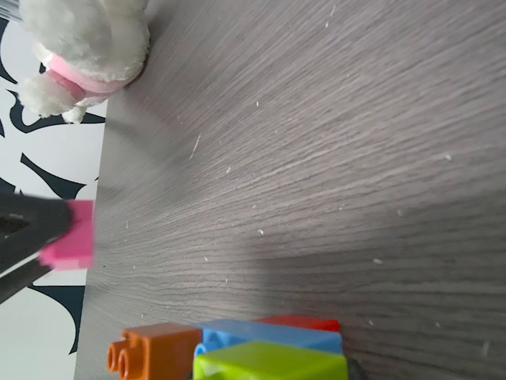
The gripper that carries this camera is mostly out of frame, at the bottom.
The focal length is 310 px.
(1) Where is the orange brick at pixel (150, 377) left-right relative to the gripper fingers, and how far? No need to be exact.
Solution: left: 41 millimeters
